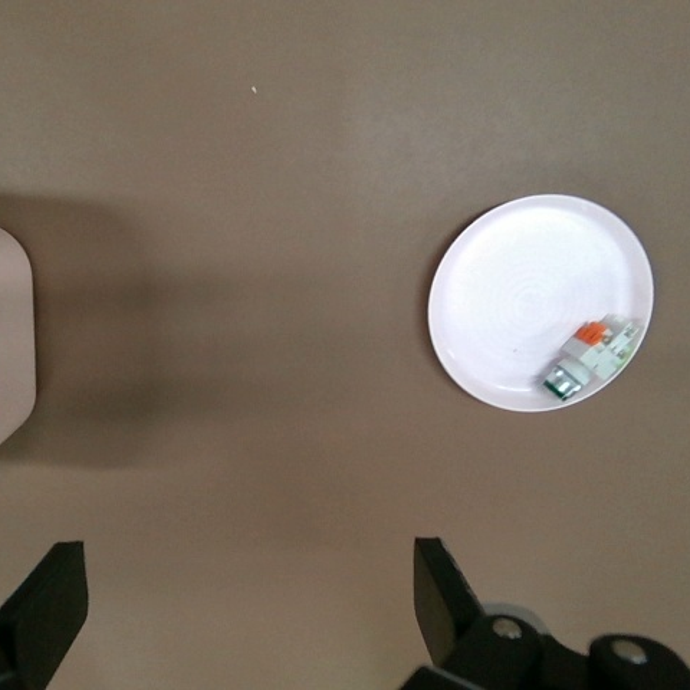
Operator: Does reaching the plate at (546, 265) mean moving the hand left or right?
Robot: right
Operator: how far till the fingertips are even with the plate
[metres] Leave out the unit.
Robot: 0.320
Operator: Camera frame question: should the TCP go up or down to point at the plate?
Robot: up
